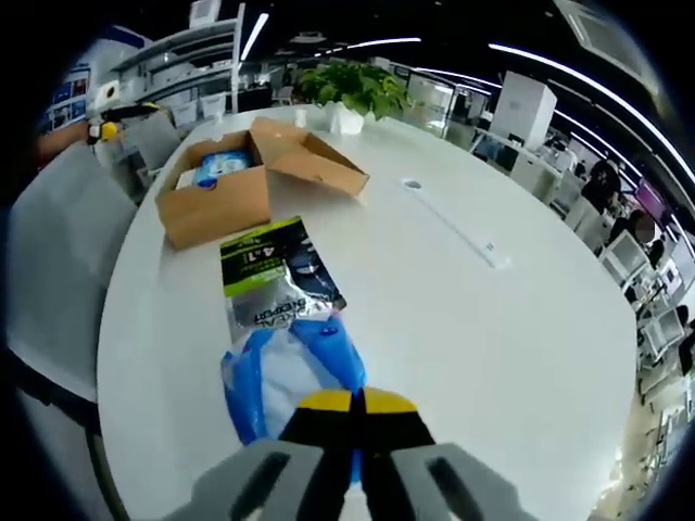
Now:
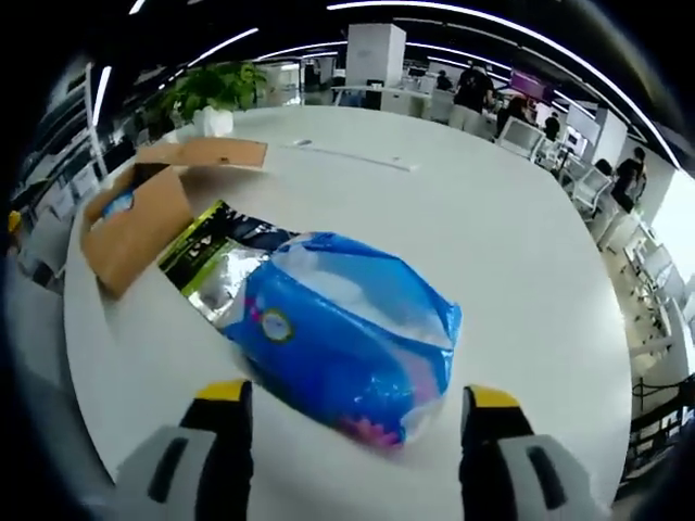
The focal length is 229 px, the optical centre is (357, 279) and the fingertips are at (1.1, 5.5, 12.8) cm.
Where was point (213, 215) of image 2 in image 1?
[286, 228]
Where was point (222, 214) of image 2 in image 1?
[293, 232]
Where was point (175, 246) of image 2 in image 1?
[241, 238]
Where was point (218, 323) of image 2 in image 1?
[235, 336]
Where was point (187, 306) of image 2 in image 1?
[222, 302]
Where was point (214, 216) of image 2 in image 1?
[286, 230]
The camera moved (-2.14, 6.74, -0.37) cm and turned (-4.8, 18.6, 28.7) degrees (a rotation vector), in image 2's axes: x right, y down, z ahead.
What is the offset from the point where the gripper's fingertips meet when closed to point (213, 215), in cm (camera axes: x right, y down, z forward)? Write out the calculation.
Same point in image 1: (286, 228)
Lens distortion: too large to triangulate
Estimated depth ≈ 23.9 cm
Right of the camera ≈ -18.1 cm
Down from the camera ≈ -8.1 cm
Offset = (right, down, depth) - fingertips = (-18.1, -8.1, 23.9) - (1.1, 5.5, 12.8) = (-19.2, -13.6, 11.1) cm
Between the fingers? no
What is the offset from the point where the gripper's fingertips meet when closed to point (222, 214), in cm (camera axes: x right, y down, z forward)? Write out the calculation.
Same point in image 1: (293, 232)
Lens distortion: too large to triangulate
Estimated depth ≈ 24.4 cm
Right of the camera ≈ -17.0 cm
Down from the camera ≈ -8.2 cm
Offset = (right, down, depth) - fingertips = (-17.0, -8.2, 24.4) - (1.1, 5.5, 12.8) = (-18.1, -13.7, 11.6) cm
Between the fingers? no
